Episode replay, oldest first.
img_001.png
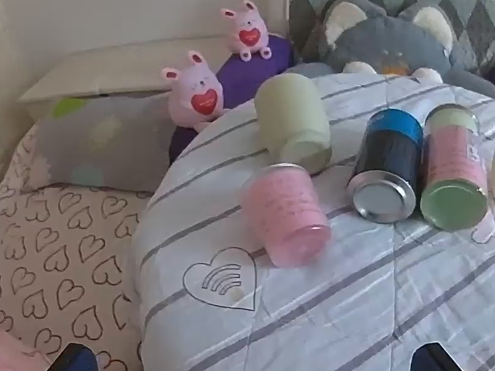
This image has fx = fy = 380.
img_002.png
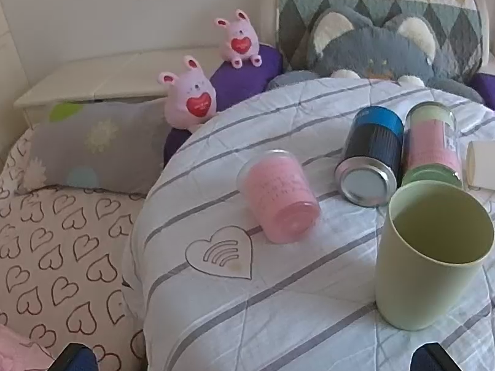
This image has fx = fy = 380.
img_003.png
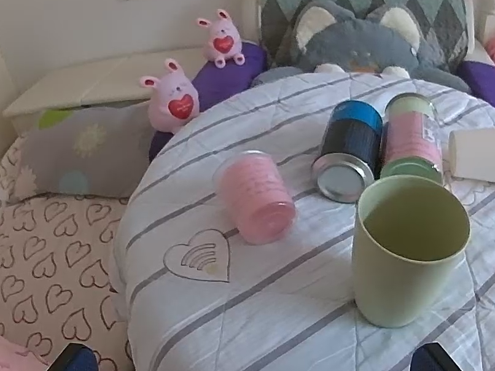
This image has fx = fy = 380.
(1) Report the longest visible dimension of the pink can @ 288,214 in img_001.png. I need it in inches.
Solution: 3.4 inches, roughly.
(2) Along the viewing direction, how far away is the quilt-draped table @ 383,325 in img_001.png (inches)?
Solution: The quilt-draped table @ 383,325 in img_001.png sits about 10.8 inches away.
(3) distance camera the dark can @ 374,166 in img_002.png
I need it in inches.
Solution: 13.6 inches.
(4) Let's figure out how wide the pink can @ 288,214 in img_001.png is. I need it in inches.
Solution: 2.4 inches, roughly.
